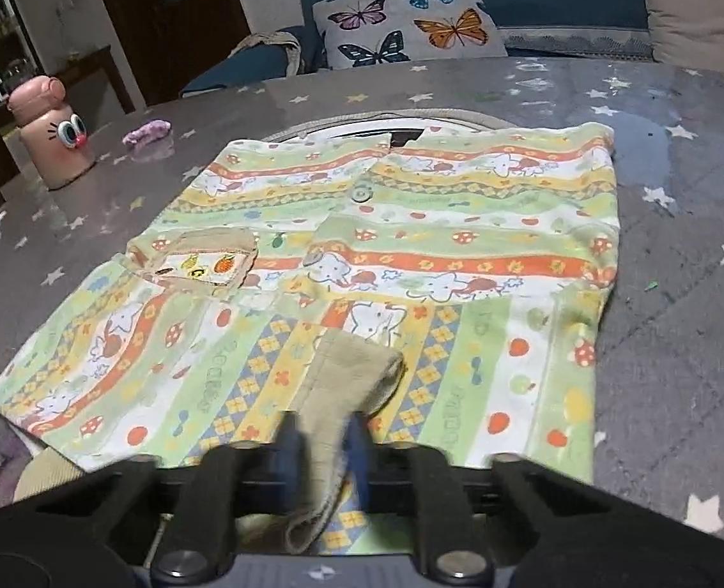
Distance from the spot at (69, 451) to the spot at (528, 10) (mm)? No need to be exact. Just the number.
Answer:
1852
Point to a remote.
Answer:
Remote not found
Which is closest to the camera between the spot at (220, 371) and the beige chest pocket?
Answer:
spot at (220, 371)
I'd like the distance from the camera to the spot at (569, 153). (in mm) No need to be exact. Just the number.
Answer:
286
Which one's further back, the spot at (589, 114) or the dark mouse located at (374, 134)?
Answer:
Not in view
How far off is the star-printed table located at (705, 226) from whoever took this picture (mm)? No need to be exact. Just the number.
Answer:
221
